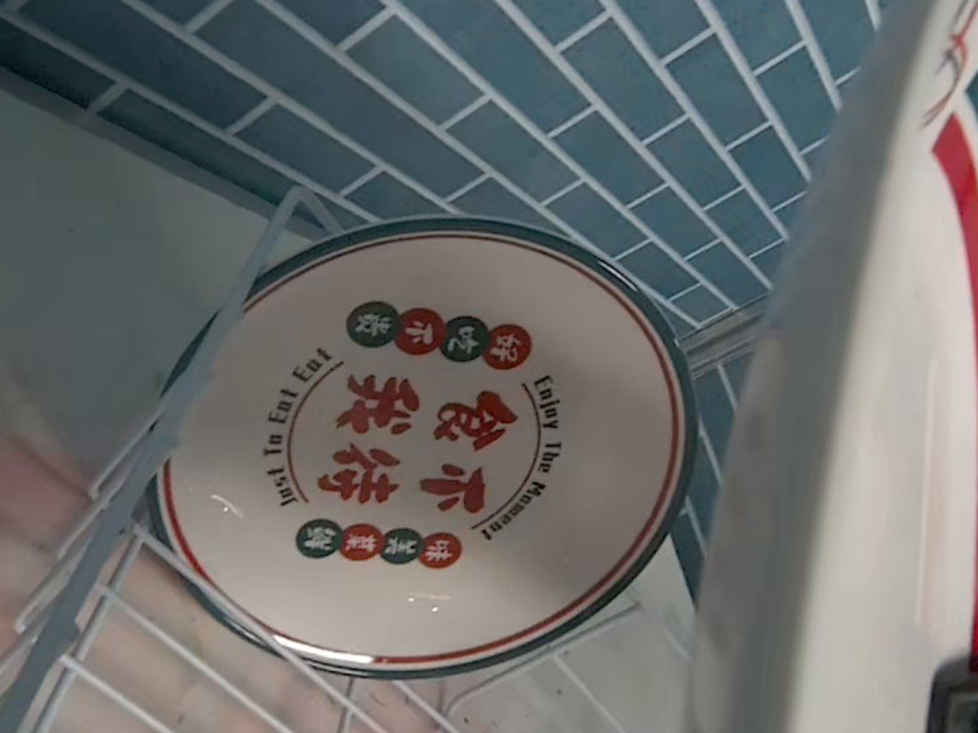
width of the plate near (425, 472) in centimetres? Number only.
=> 17.1
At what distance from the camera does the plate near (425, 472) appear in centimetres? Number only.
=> 33.1
